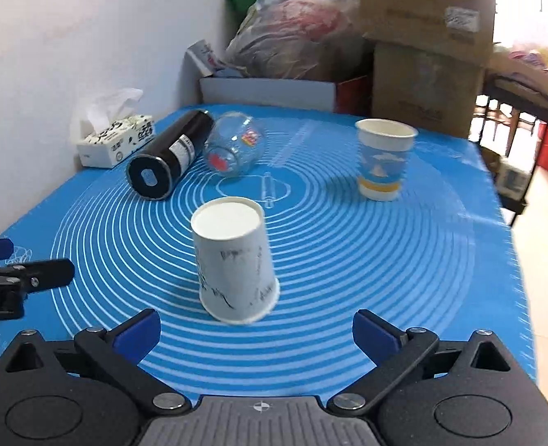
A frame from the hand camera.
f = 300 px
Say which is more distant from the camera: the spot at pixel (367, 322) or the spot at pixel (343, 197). The spot at pixel (343, 197).
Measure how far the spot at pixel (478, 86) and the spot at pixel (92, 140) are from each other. 76.5 centimetres.
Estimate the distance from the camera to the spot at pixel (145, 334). 11.0 centimetres.
